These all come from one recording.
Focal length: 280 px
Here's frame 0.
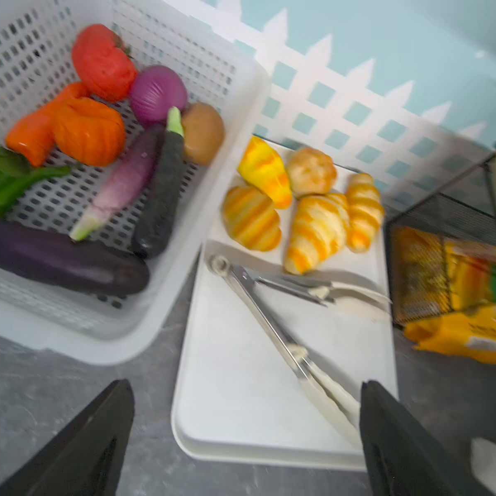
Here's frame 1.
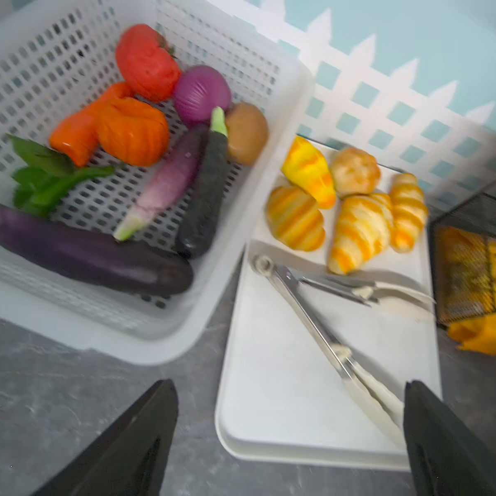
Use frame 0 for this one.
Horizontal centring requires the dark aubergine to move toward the right.
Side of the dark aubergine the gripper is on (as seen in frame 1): right
